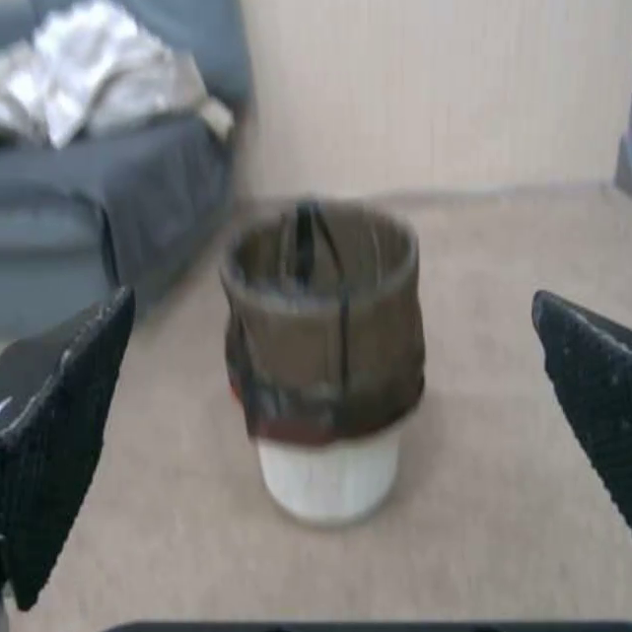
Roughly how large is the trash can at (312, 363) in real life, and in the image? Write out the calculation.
Actual span ≈ 24.0 cm
Edge pixels: (227, 368), (424, 357)
Apparent span = sqrt((424 - 227)^2 + (368 - 357)^2) = 197 px
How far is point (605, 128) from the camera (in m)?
1.411
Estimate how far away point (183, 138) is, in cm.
121.3
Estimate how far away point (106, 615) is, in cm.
56.3
